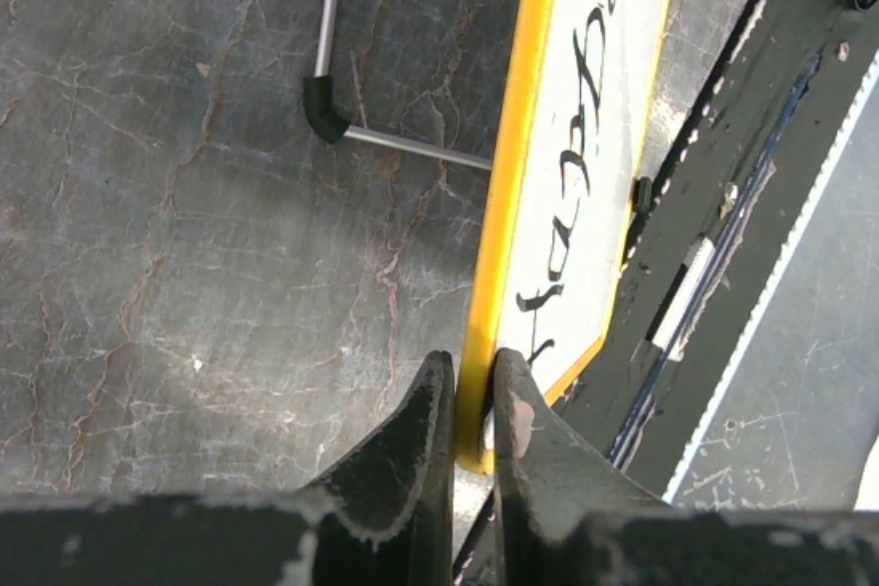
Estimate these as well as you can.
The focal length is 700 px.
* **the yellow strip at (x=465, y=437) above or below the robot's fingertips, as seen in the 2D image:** Below.
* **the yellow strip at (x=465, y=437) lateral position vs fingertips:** 0.1cm to the left.
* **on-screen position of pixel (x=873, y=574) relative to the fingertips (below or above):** Below.
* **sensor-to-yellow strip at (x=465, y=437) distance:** 10.0cm.
